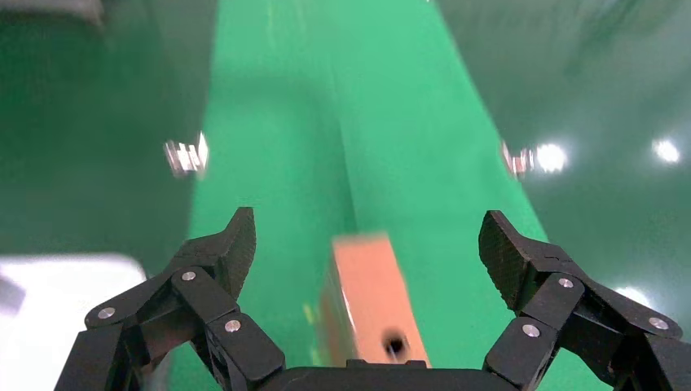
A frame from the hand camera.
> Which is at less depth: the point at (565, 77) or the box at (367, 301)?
the box at (367, 301)
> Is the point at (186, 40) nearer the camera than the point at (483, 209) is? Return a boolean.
false
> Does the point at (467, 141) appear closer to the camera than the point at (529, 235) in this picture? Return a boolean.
false
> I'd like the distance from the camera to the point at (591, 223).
24.9 in
